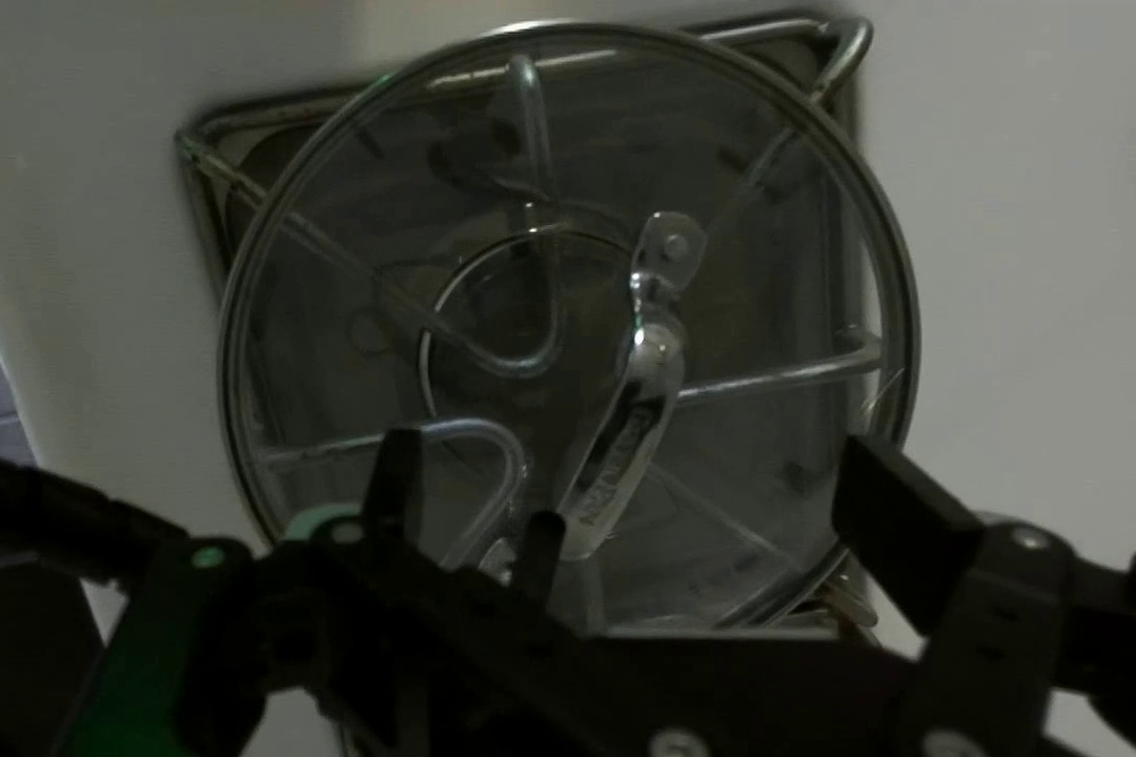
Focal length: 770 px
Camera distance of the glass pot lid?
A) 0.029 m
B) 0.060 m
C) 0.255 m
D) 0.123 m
C) 0.255 m
